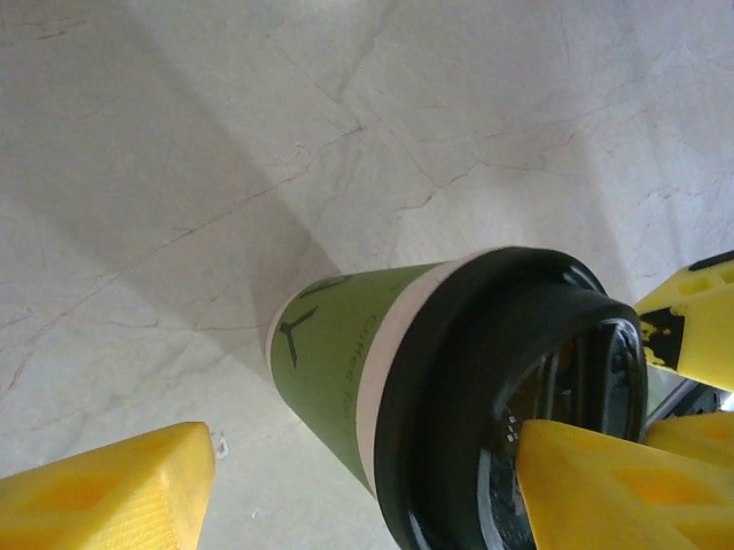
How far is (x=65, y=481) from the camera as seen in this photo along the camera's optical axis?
0.07m

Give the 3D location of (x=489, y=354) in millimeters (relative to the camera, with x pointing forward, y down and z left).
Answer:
(92, 16, -26)

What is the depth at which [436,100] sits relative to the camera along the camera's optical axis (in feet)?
0.81

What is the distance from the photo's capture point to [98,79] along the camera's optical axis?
162 millimetres

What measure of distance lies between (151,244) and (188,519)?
118 millimetres

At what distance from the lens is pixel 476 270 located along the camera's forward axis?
104 mm

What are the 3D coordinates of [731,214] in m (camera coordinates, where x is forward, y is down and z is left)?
(0.461, -0.064, -0.383)

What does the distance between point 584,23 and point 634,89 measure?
0.251 ft

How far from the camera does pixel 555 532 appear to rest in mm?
77

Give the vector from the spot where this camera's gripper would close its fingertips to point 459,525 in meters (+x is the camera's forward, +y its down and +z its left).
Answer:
(0.001, 0.017, -0.020)

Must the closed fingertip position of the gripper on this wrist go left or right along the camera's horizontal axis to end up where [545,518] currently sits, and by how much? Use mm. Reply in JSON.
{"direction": "right", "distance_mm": 33}

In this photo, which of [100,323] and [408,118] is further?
[408,118]

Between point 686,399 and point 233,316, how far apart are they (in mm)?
431

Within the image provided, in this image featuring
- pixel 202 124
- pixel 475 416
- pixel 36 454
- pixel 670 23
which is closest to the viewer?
pixel 475 416

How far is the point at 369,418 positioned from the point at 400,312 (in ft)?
0.09

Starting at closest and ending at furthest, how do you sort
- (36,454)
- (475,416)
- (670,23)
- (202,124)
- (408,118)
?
(475,416) → (36,454) → (202,124) → (408,118) → (670,23)

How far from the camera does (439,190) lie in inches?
9.81

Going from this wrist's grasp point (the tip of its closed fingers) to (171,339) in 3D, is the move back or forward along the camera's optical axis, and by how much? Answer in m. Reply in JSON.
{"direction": "forward", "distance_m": 0.085}

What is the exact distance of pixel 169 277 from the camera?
177 millimetres

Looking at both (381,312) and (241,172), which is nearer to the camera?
(381,312)

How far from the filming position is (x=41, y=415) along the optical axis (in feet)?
0.51

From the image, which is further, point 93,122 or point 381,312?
point 93,122

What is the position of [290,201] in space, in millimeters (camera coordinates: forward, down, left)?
(203, -34, 31)

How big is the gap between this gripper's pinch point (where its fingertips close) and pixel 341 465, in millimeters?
142

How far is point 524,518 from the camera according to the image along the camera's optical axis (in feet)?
0.33

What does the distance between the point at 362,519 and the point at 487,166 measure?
208 millimetres

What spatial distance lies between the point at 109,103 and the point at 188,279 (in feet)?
0.23
